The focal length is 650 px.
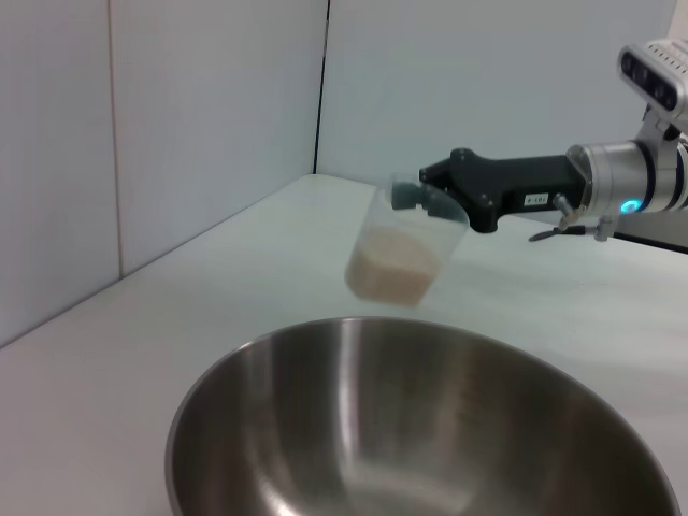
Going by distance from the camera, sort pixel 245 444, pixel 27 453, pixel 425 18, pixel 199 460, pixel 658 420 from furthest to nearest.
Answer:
pixel 425 18, pixel 658 420, pixel 27 453, pixel 245 444, pixel 199 460

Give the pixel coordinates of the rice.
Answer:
(389, 263)

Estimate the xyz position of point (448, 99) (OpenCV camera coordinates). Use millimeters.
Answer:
(142, -204, 830)

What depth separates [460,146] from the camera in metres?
0.85

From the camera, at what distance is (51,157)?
1.571 feet

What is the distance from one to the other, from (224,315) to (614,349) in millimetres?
332

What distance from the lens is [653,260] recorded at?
0.75 metres

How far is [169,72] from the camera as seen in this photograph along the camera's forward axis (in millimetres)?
579

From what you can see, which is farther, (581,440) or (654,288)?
(654,288)

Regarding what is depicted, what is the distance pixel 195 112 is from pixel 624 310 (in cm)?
45.2

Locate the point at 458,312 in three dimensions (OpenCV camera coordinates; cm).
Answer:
(11.1, 4.7, 59.6)

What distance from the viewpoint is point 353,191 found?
87.2cm

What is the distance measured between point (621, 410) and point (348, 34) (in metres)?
0.57

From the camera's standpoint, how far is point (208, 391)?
31.6cm

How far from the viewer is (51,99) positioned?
46.6 centimetres

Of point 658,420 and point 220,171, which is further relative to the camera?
point 220,171

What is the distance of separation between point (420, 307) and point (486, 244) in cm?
19.2

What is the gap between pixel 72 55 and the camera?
0.47 m
